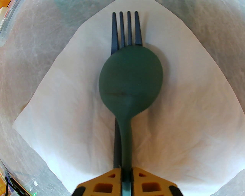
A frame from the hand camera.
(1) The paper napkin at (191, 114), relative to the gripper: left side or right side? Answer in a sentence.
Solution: With the gripper as reference, the paper napkin at (191, 114) sits to the right.
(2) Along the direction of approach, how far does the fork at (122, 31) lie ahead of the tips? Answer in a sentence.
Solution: Measured along the approach axis, the fingertips are short of the fork at (122, 31) by 3.9 cm.
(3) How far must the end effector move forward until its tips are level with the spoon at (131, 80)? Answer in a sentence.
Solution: Counting only the direction the gripper points, the spoon at (131, 80) is ahead of the jaw tips by 1.7 cm.
